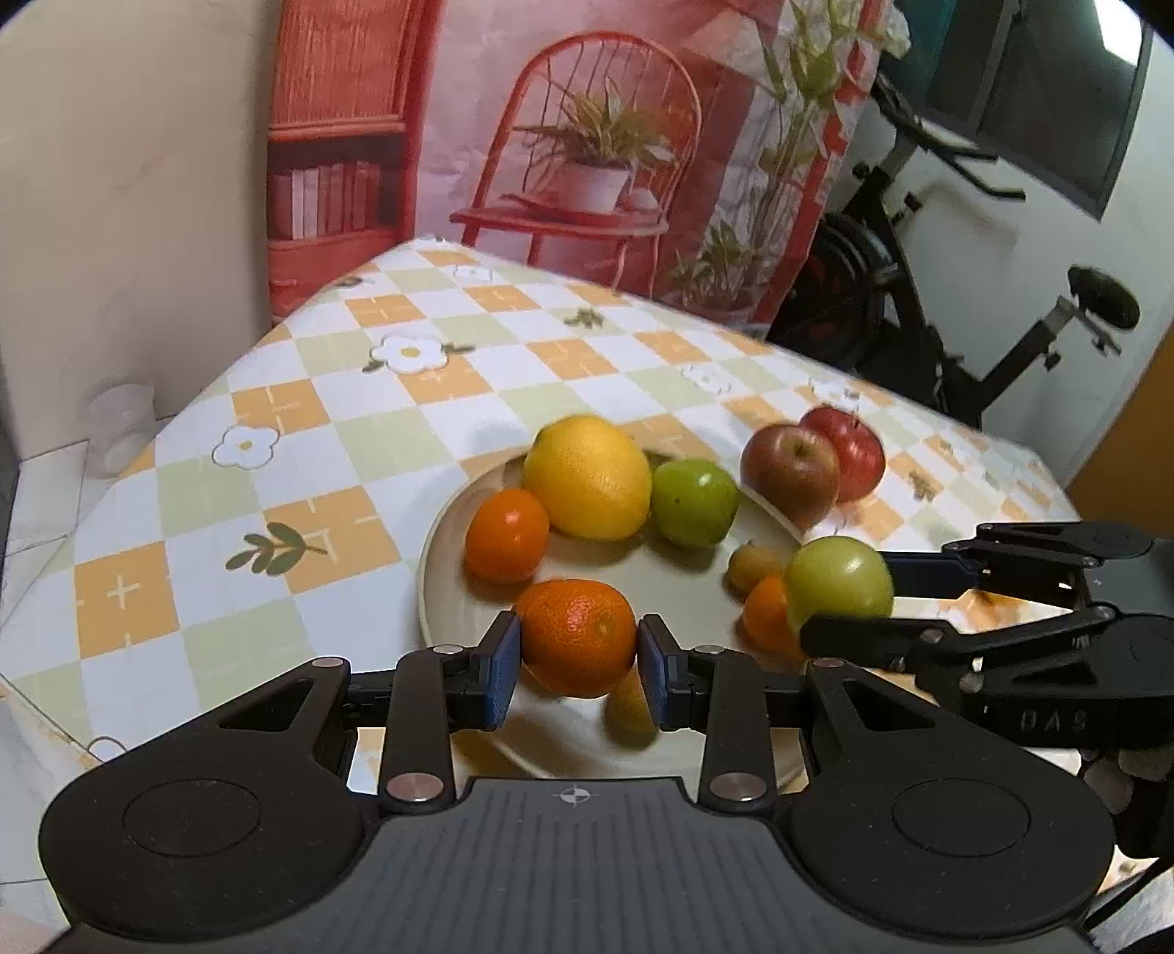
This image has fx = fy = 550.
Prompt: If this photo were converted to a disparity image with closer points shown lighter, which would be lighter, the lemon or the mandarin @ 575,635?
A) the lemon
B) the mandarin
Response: B

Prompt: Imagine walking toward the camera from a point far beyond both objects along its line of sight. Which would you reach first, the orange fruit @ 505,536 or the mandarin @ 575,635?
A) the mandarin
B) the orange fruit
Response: B

